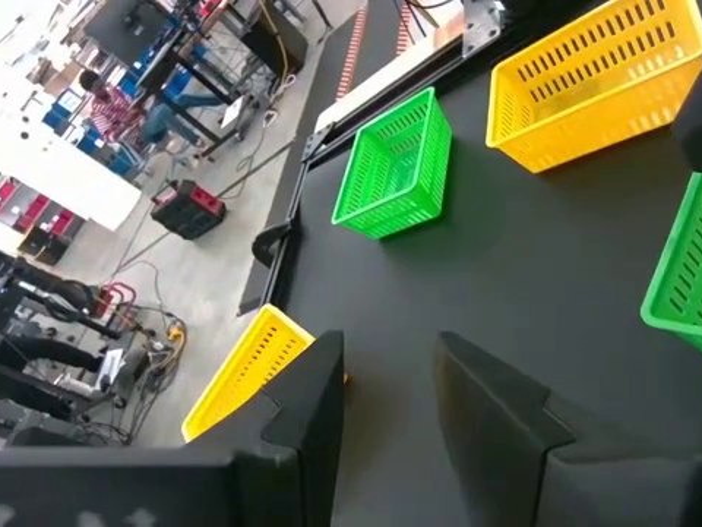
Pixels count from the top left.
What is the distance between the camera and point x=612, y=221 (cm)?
roughly 36.8 cm
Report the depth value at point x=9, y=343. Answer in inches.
roughly 125.5 in
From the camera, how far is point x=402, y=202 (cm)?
roughly 47.6 cm
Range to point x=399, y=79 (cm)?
roughly 72.9 cm
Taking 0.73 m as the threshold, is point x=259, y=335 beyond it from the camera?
no
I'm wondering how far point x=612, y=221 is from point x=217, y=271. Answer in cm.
roughly 317.0 cm
